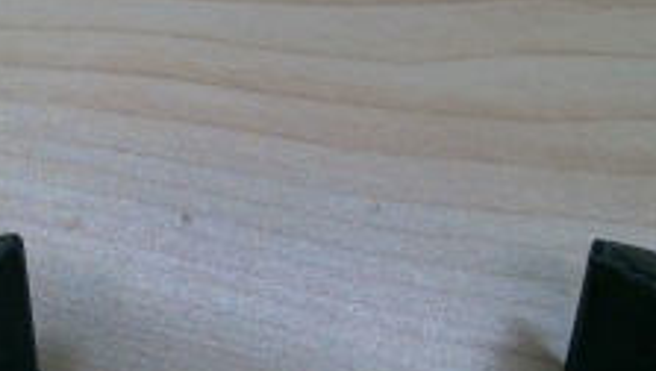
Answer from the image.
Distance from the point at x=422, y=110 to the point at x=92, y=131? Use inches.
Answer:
about 2.5 inches
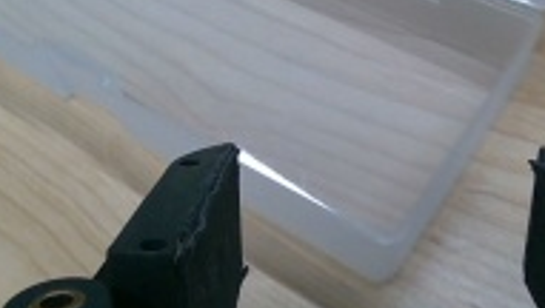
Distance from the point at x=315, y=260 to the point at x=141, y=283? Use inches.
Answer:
about 2.5 inches
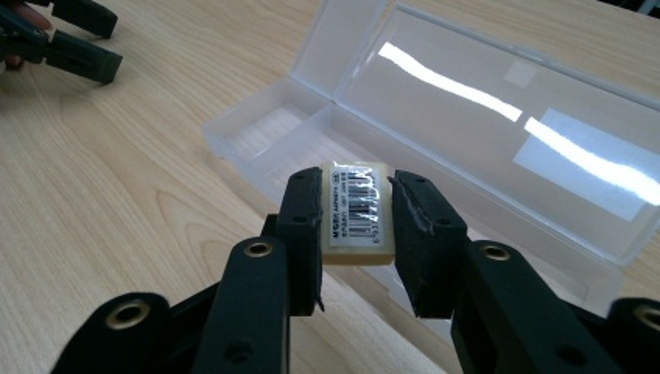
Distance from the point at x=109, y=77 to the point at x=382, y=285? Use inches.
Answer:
about 9.5 inches
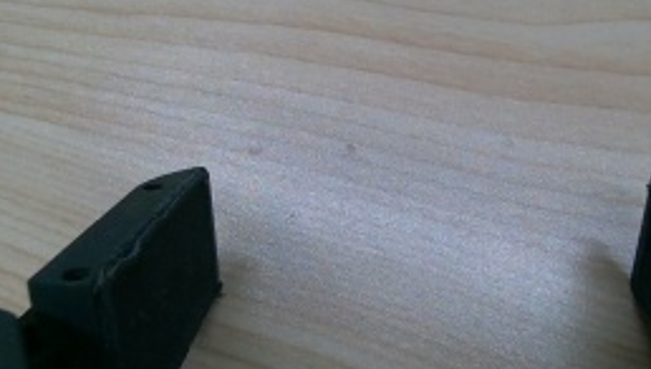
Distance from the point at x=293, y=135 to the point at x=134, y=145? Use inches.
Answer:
about 1.3 inches
